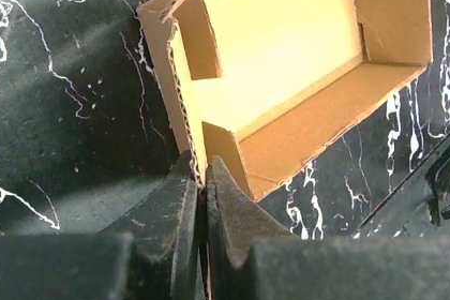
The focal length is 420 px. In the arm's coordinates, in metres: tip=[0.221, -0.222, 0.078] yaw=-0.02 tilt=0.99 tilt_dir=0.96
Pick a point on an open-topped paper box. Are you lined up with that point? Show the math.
Open-topped paper box: pixel (299, 27)
Going straight down, the gripper lands at: (116, 140)
Gap right in the picture ≈ 0.120 m
Gap up in the picture ≈ 0.059 m
Picture right, in the arm's axes = (cos(yaw), sin(yaw)) = (cos(-0.02), sin(-0.02)) = (1.000, -0.020)
Picture up, in the arm's axes = (-sin(yaw), cos(yaw)) = (0.020, 1.000)
Move = gap right × picture right + gap up × picture up = 0.120 × (1.000, -0.020) + 0.059 × (0.020, 1.000) = (0.121, 0.057) m
Target = tip + move = (0.221, -0.222) + (0.121, 0.057) = (0.342, -0.165) m
Length of the move = √(0.121² + 0.057²) = 0.134 m
Lined up (within 0.02 m)? 0.134 ≥ 0.02, so no
